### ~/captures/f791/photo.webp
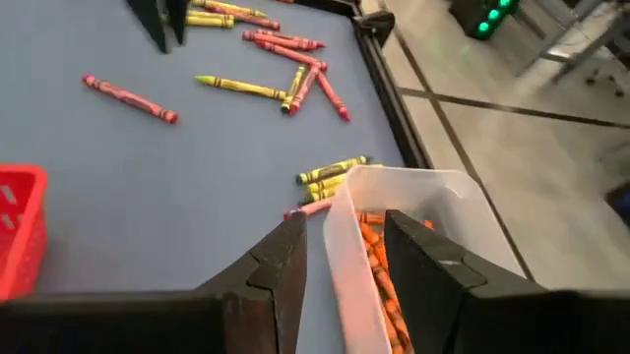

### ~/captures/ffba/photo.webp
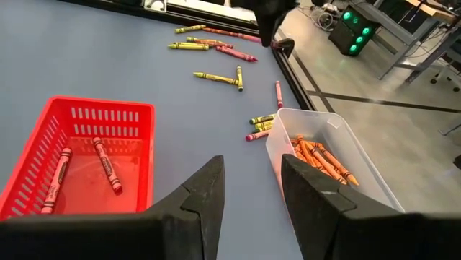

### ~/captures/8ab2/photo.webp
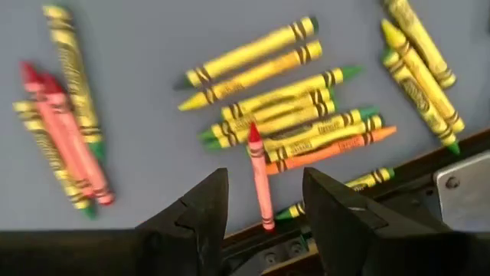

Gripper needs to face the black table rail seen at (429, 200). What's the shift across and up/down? 0.109 m to the right / 0.038 m down.
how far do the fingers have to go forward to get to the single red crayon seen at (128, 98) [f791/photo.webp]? About 0.180 m.
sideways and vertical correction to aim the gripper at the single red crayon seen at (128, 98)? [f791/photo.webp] 0.170 m to the left / 0.020 m up.
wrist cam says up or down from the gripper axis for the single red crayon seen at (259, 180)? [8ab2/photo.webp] Down.
